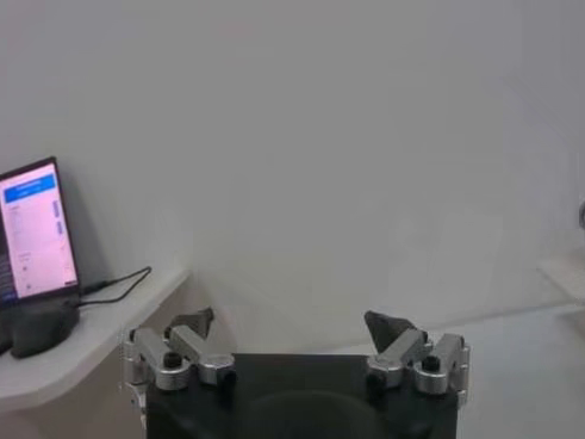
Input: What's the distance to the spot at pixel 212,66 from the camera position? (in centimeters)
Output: 60.7 cm.
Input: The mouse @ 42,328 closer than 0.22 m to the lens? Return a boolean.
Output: False
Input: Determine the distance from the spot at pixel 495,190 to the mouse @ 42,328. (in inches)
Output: 25.5 in.
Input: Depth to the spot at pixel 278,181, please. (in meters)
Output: 0.632 m.
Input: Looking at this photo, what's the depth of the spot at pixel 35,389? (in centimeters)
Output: 36.5 cm.
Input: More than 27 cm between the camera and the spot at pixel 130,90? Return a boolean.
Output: True
